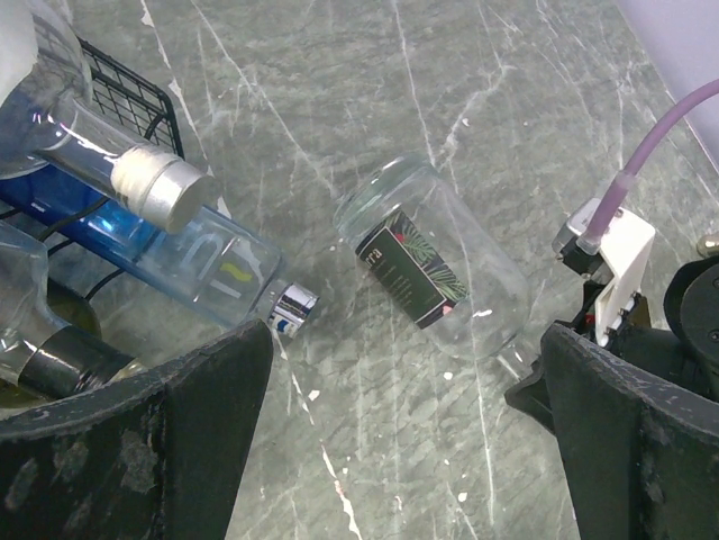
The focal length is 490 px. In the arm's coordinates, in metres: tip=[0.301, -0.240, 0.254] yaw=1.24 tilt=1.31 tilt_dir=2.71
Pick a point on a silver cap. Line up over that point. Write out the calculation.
Silver cap: pixel (292, 308)
Spot straight below the gripper: (297, 417)
Error right in the image ≈ -0.019 m
Error up in the image ≈ 0.060 m
Image right, in the arm's axes = (cos(yaw), sin(yaw)) = (cos(1.24), sin(1.24)) = (0.325, 0.946)
Image up, in the arm's axes = (-sin(yaw), cos(yaw)) = (-0.946, 0.325)
Move = error right * image right + error up * image up = -0.019 * (0.325, 0.946) + 0.060 * (-0.946, 0.325) = (-0.063, 0.002) m
New position = tip + move = (0.301, -0.240) + (-0.063, 0.002) = (0.238, -0.238) m
Length of the move = sqrt((-0.063)^2 + 0.002^2) = 0.063 m
Lined up before moving (within 0.02 m)? 0.063 >= 0.02, so no
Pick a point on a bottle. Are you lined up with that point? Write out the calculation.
Bottle: pixel (25, 123)
Spot straight below the gripper: (297, 417)
Error right in the image ≈ -0.151 m
Error up in the image ≈ 0.099 m
Image right, in the arm's axes = (cos(yaw), sin(yaw)) = (cos(1.24), sin(1.24)) = (0.325, 0.946)
Image up, in the arm's axes = (-sin(yaw), cos(yaw)) = (-0.946, 0.325)
Move = error right * image right + error up * image up = -0.151 * (0.325, 0.946) + 0.099 * (-0.946, 0.325) = (-0.143, -0.111) m
New position = tip + move = (0.301, -0.240) + (-0.143, -0.111) = (0.158, -0.351) m
Length of the move = sqrt((-0.143)^2 + (-0.111)^2) = 0.181 m
Lined up (within 0.02 m)? 0.181 >= 0.02, so no
